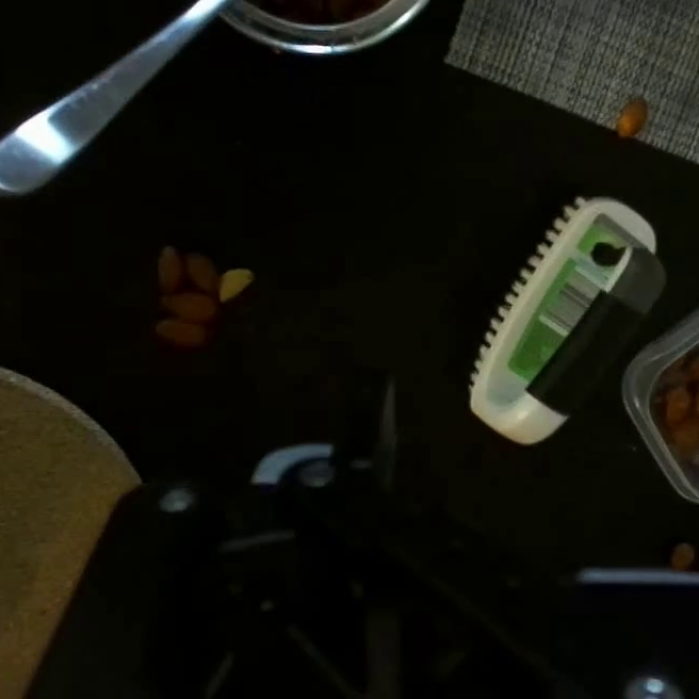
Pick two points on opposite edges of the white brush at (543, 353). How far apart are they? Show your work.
Actual span ≈ 10.4 cm
Endpoints: (493, 430), (637, 213)
Span in the image = √((637 - 493)² + (430 - 213)²) = 260 px
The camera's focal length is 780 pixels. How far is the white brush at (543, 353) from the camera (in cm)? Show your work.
Depth = focal length · actual span / span in the image = 780 · 10.4 / 260 = 31.2 cm
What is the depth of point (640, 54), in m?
0.321
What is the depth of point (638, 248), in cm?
28.8
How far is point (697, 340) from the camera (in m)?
0.331
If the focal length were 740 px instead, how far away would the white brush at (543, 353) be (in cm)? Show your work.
Depth = focal length · actual span / span in the image = 740 · 10.4 / 260 = 29.6 cm
